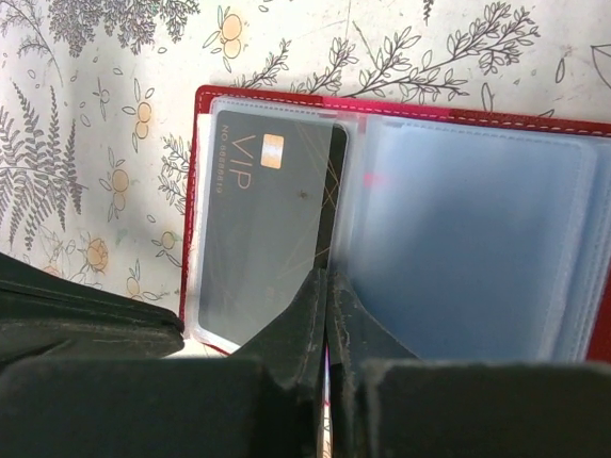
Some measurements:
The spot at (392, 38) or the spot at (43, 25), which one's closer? The spot at (392, 38).
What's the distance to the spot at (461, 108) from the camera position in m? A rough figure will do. 0.13 m.
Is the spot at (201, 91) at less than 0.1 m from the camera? No.
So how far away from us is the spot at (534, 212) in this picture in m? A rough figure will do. 0.11 m.
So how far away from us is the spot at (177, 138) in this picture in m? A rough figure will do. 0.20 m.
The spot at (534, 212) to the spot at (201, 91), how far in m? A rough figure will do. 0.13 m.
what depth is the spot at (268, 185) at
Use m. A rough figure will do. 0.16 m.
